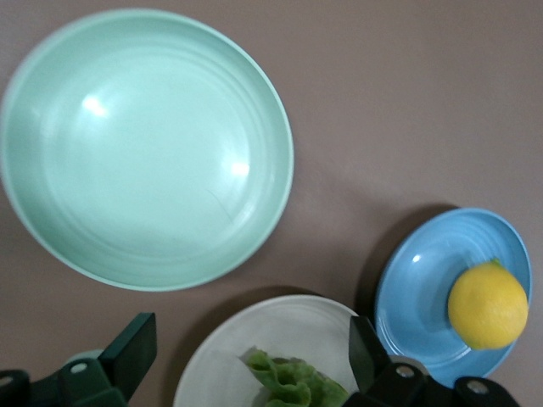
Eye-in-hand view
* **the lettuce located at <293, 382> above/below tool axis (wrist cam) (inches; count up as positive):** -4.1
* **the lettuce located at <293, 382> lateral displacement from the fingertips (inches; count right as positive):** +1.1
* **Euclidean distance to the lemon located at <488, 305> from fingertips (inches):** 10.2
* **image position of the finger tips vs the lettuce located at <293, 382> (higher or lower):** higher
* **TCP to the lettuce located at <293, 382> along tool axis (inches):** 4.6
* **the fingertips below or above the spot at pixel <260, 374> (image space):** above
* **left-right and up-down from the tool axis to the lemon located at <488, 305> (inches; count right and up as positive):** [+8.4, -1.7]
